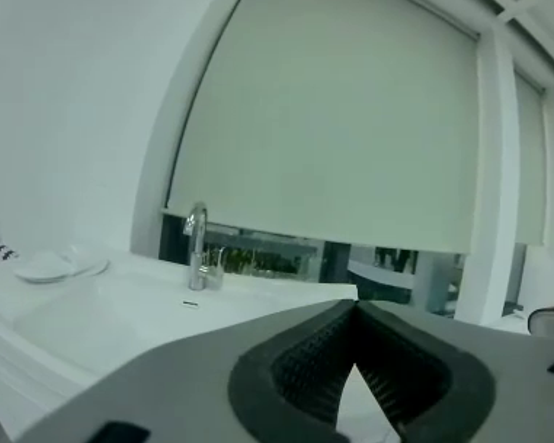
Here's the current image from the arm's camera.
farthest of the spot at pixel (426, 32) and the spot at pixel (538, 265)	the spot at pixel (538, 265)
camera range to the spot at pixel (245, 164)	87.9 centimeters
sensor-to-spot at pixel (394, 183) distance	88.7 centimeters
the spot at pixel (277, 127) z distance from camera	86.4 centimeters
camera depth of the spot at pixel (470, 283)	88.9 centimeters
